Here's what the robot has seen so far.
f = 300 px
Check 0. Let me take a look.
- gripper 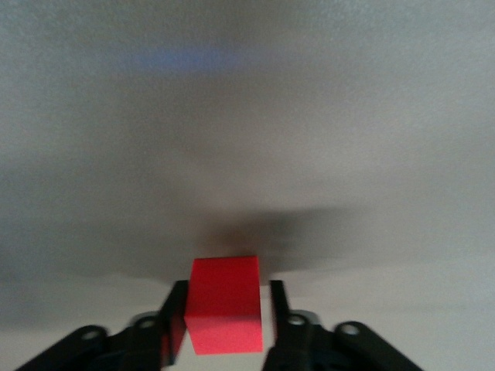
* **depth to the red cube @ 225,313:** 13.5 centimeters
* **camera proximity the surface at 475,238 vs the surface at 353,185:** the surface at 353,185
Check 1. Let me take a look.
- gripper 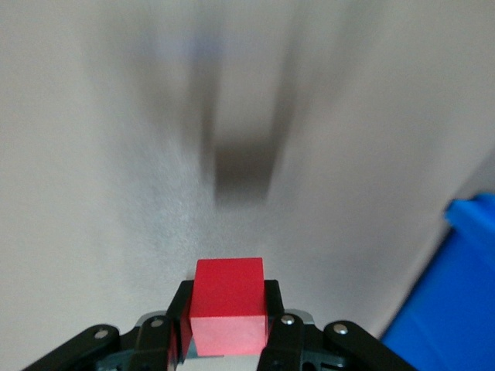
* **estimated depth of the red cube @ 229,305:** 14.0 centimeters
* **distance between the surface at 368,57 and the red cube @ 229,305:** 15.6 centimeters
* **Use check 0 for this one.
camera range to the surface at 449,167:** 13.1 centimeters
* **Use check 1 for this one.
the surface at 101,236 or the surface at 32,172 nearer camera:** the surface at 32,172
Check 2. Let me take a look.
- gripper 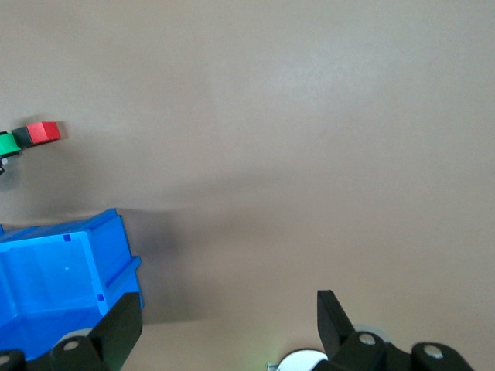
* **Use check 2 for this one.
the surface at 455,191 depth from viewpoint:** 57.8 centimeters
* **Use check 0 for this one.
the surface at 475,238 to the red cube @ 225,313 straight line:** 13.6 centimeters
